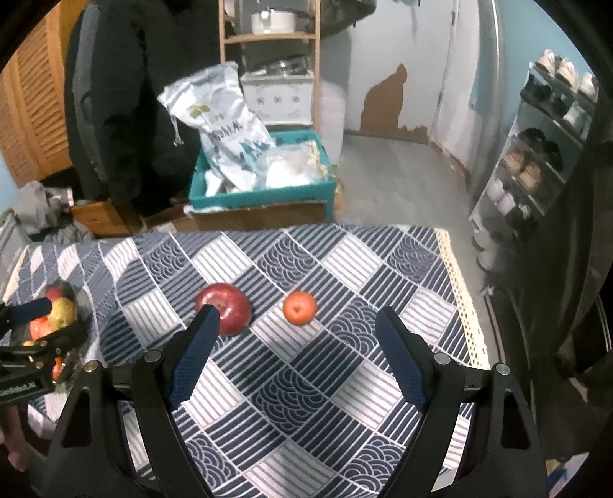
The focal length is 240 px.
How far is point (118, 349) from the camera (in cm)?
25.4
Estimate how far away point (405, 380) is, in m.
0.073
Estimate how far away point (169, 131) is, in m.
0.533
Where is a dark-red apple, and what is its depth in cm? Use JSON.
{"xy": [225, 312], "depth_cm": 26.9}
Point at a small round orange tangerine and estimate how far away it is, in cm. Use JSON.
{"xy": [300, 307], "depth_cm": 29.4}
